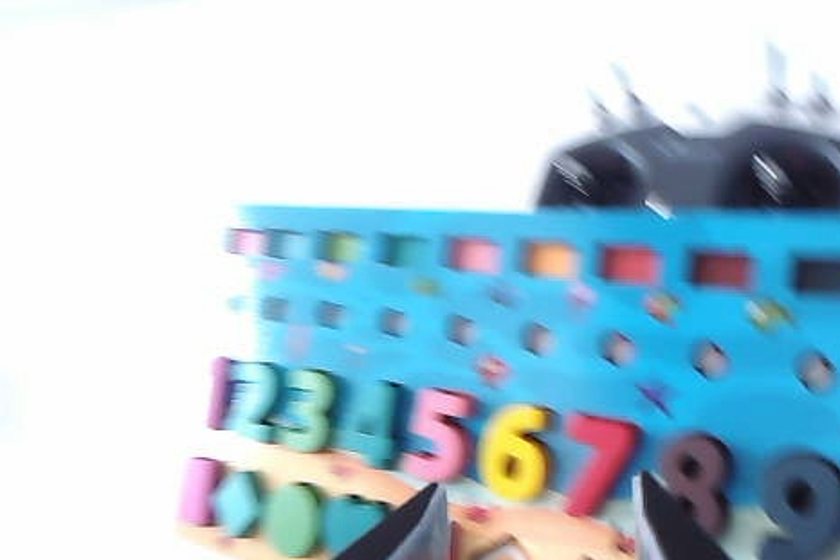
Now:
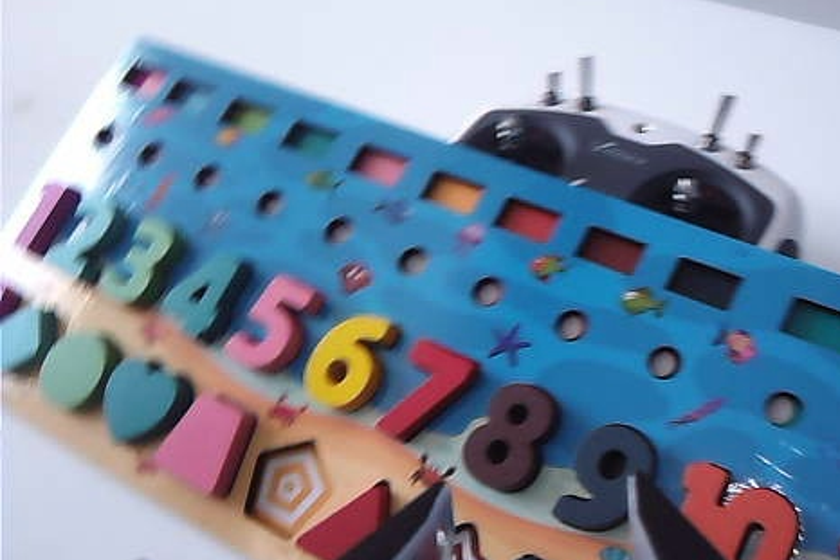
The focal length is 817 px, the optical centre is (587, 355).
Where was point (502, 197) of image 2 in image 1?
[594, 248]
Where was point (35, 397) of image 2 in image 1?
[269, 549]
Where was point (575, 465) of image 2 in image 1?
[764, 505]
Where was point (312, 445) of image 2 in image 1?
[513, 538]
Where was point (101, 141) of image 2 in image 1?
[236, 309]
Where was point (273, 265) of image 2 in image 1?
[418, 380]
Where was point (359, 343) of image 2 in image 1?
[520, 432]
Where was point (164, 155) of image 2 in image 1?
[290, 306]
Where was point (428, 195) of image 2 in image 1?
[527, 269]
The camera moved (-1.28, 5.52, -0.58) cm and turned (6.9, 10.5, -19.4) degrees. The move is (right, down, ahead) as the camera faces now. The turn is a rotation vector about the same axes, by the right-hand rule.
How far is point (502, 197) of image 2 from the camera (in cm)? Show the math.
Same point in image 1: (594, 248)
Lens distortion: small
Corrected for the turn = (594, 248) rotated by (-6.9, -10.5, 19.4) degrees = (465, 328)
Parallax in y = 328 − 197 = 131 px
Pixels from centre = 328 − 355 = -27 px
Depth = (focal length × move down − pixels from centre × move ahead) / parallax = (817 × 5.52 − (-27) × (-0.58)) / 131 = (4509.84 − 15.66) / 131 = 4494.18 / 131 = 34.3 cm
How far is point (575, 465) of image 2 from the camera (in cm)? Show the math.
Same point in image 1: (764, 505)
Lens distortion: small
Corrected for the turn = (764, 505) rotated by (-6.9, -10.5, 19.4) degrees = (540, 631)
Parallax in y = 631 − 465 = 166 px
Pixels from centre = 631 − 355 = 276 px
Depth = (focal length × move down − pixels from centre × move ahead) / parallax = (817 × 5.52 − 276 × (-0.58)) / 166 = (4509.84 − (-160.08)) / 166 = 4669.92 / 166 = 28.1 cm
